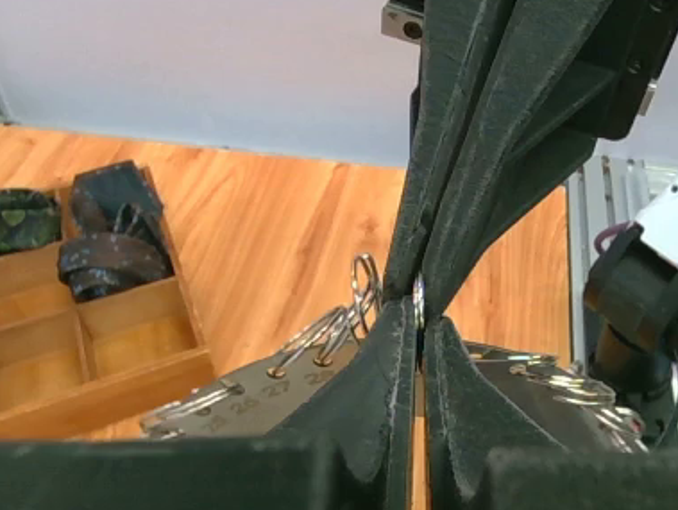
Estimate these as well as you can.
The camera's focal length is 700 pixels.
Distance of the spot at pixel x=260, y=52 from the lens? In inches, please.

Around 31.3 in.

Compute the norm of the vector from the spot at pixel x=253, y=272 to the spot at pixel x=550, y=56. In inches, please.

I'd say 22.4 in.

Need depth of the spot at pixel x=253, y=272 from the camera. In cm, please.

That's 68.5 cm.

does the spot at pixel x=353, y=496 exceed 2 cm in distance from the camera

yes

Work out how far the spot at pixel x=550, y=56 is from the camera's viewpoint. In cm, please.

13.3 cm.

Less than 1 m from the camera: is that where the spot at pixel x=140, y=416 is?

yes

